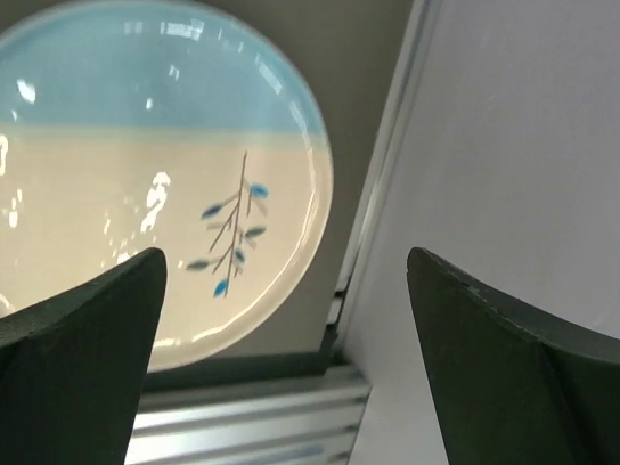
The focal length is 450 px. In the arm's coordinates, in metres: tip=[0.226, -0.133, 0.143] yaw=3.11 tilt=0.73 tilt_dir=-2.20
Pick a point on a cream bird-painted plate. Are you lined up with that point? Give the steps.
Cream bird-painted plate: pixel (121, 125)
Going straight down, the gripper lands at: (192, 178)
Error right in the picture ≈ -0.035 m
Error up in the picture ≈ 0.031 m
Picture right, in the arm's axes = (cos(yaw), sin(yaw)) = (cos(3.11), sin(3.11)) = (-1.000, 0.032)
Picture up, in the arm's axes = (-sin(yaw), cos(yaw)) = (-0.032, -1.000)
Move = error right × picture right + error up × picture up = -0.035 × (-1.000, 0.032) + 0.031 × (-0.032, -1.000) = (0.034, -0.032) m
Goal = tip + move = (0.226, -0.133) + (0.034, -0.032) = (0.260, -0.165) m
Length of the move = √(0.034² + (-0.032)²) = 0.047 m
Lined up (within 0.02 m)? 0.047 ≥ 0.02, so no
